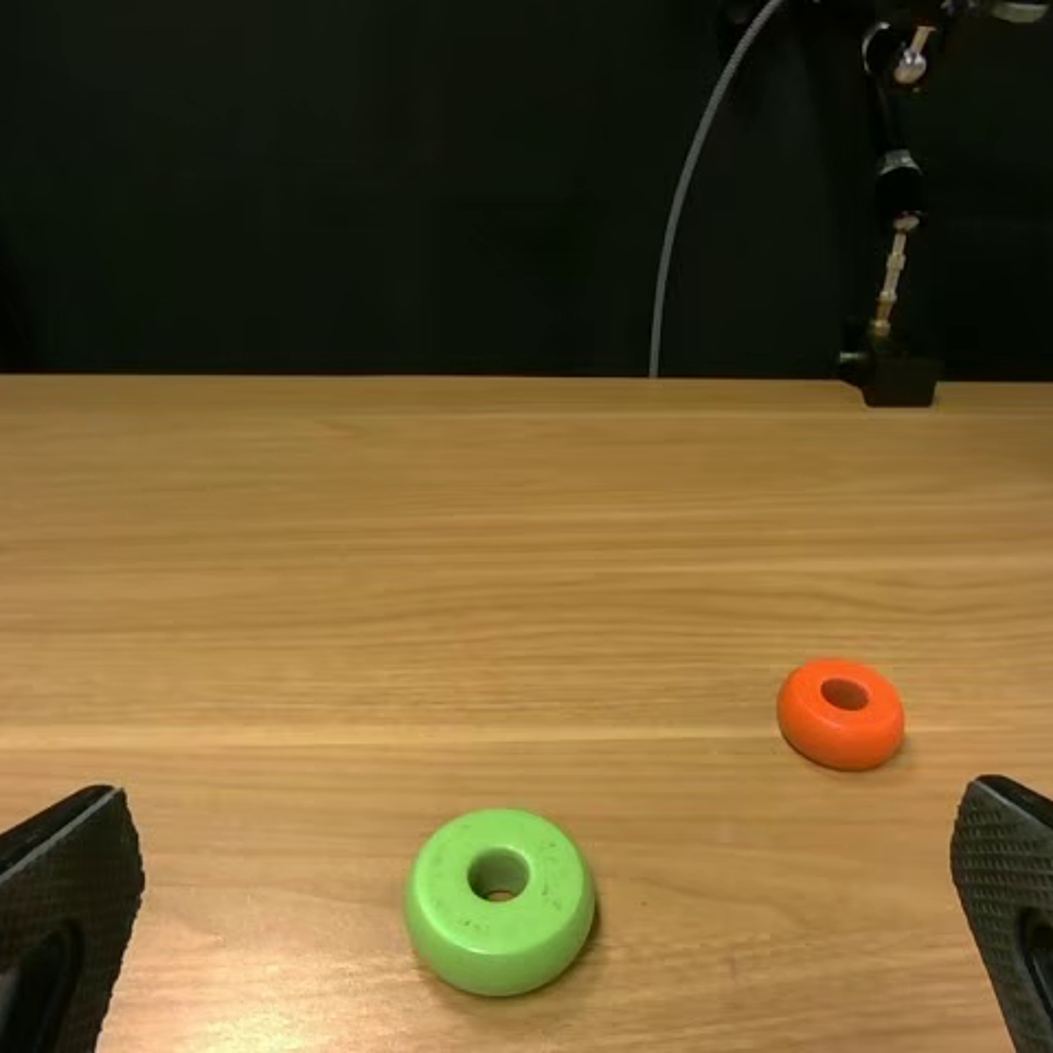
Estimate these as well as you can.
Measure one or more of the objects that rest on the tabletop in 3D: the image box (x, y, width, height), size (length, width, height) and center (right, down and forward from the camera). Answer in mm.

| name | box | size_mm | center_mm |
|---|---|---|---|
| green ring | [406, 809, 189, 187] | [48, 46, 22] | [-9, 106, 236] |

